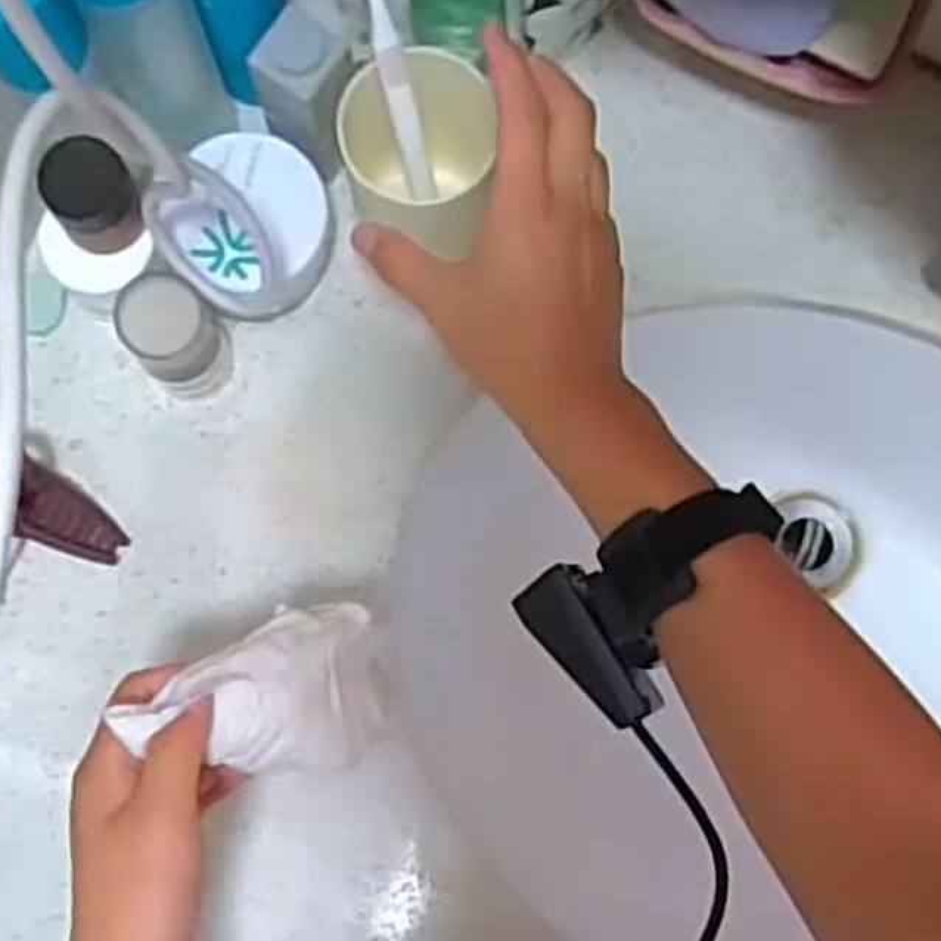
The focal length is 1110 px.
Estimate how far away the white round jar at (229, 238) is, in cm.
51.8
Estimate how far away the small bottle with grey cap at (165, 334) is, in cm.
50.8
